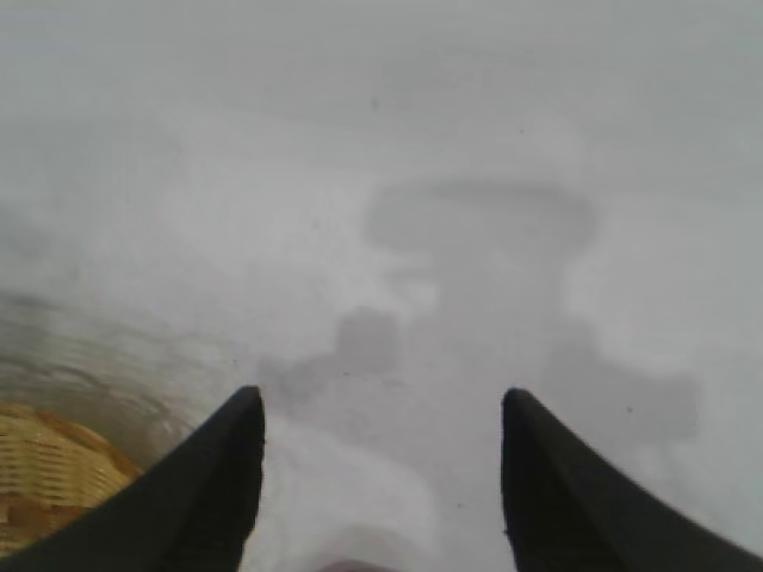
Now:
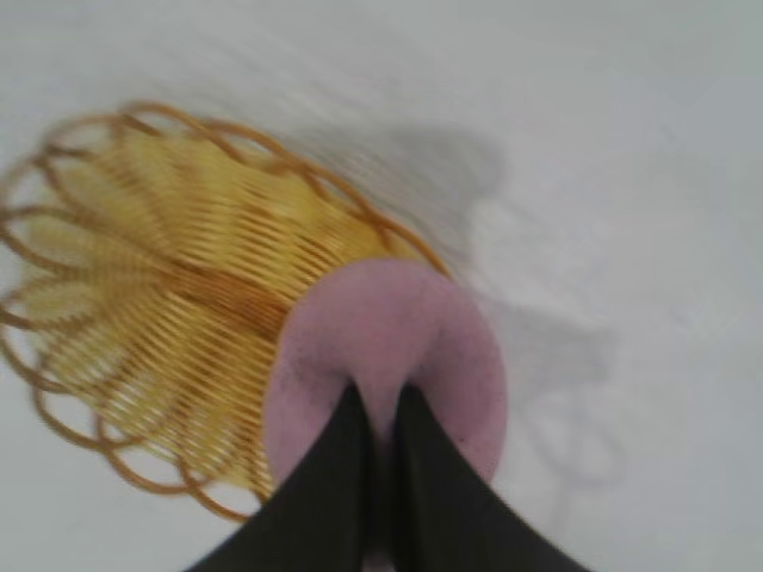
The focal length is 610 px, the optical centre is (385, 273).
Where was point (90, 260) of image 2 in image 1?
out of view
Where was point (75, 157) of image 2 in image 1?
out of view
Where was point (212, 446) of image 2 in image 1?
out of view
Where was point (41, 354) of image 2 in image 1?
out of view
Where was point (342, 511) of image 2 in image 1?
on the gripper
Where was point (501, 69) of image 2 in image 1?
[157, 242]
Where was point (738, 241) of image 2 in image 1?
[411, 310]
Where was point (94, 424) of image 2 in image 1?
out of view
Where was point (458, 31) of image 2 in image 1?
[112, 226]
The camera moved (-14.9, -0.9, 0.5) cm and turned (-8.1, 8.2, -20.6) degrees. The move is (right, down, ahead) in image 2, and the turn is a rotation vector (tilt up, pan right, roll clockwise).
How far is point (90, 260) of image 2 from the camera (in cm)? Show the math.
Same point in image 1: out of view, so can't triangulate
Depth by eye ≈ 21.4 cm
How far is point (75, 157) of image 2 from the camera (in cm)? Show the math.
Same point in image 1: out of view, so can't triangulate
Depth by eye ≈ 21.3 cm
